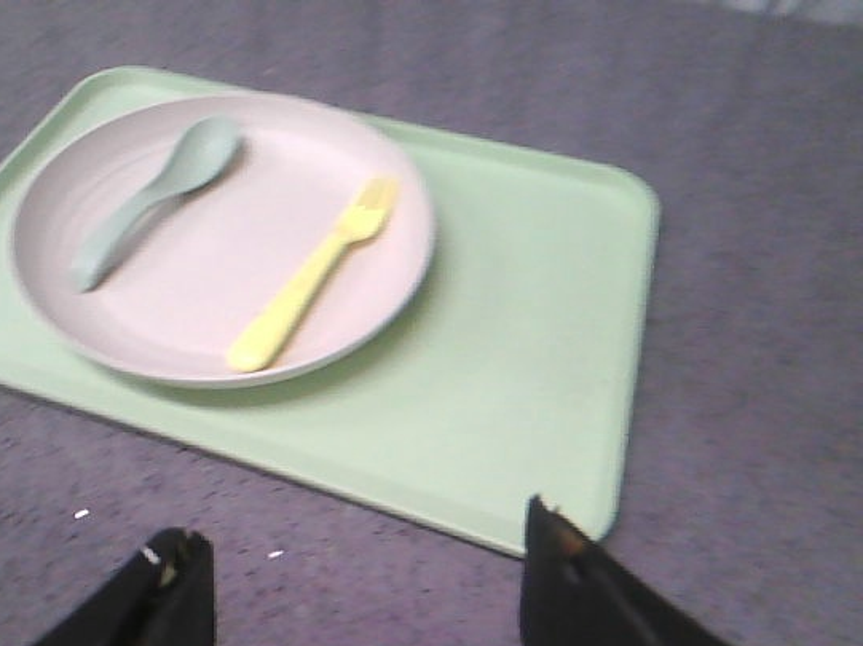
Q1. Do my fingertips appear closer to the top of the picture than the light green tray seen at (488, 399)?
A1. No.

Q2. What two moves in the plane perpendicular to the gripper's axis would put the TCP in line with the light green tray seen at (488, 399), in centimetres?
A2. Right by 6.4 centimetres, down by 8.0 centimetres.

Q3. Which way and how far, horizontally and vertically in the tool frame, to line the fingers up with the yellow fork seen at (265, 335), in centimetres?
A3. Left by 4.6 centimetres, down by 5.4 centimetres.

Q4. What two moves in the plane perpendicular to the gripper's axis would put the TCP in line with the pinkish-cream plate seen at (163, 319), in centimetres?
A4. Left by 10.2 centimetres, down by 5.2 centimetres.

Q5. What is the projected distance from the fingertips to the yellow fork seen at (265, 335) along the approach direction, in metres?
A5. 0.277 metres.

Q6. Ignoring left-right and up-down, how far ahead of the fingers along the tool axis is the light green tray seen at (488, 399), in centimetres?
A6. 25.7 centimetres.

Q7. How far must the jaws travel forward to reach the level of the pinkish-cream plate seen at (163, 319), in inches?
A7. 11.6 inches.

